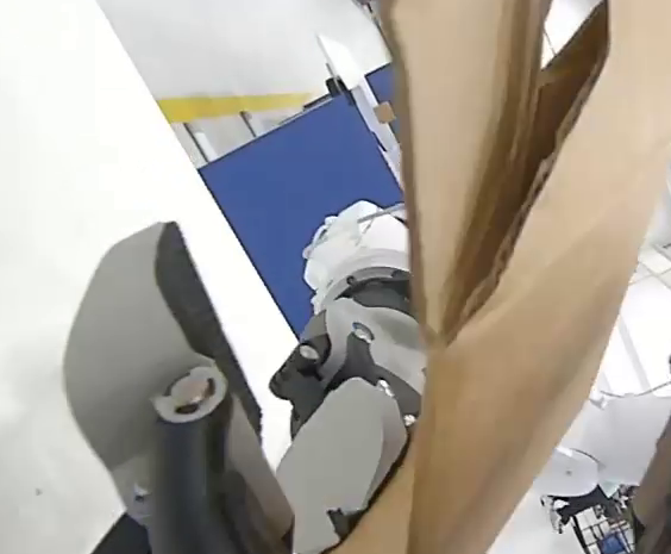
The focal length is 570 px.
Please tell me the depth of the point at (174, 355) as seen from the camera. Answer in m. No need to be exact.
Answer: Around 0.10m.
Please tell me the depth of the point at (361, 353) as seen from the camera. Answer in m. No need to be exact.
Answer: Around 0.24m.
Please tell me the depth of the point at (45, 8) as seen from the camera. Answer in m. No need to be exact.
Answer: Around 0.55m.
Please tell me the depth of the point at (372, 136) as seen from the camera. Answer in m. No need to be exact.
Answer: Around 1.17m.
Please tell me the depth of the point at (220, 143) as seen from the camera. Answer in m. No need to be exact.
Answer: Around 2.61m.
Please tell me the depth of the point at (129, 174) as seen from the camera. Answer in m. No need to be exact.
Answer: Around 0.56m.
